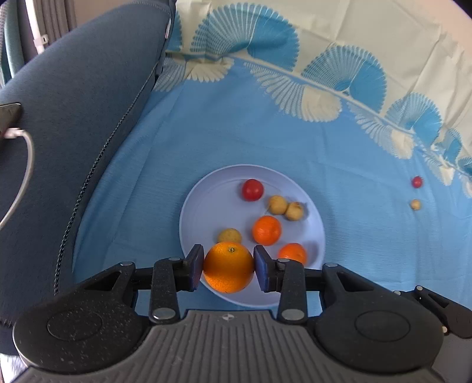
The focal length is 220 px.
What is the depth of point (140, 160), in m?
0.304
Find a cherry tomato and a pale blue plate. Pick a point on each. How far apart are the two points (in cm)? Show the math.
Cherry tomato: at (252, 190), depth: about 29.6 cm
Pale blue plate: at (200, 206), depth: about 27.8 cm
Gap in the image plane: about 7.1 cm
Depth gap = 29.6 - 27.8 = 1.8 cm
Total distance = sqrt(gap in the image plane^2 + depth gap^2) = sqrt(7.1^2 + 1.8^2) = 7.3 cm
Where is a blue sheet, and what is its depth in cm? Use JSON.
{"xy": [265, 133], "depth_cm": 37.9}
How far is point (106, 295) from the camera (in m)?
0.064
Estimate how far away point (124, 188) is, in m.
0.278
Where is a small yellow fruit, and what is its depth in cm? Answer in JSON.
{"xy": [415, 204], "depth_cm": 37.2}
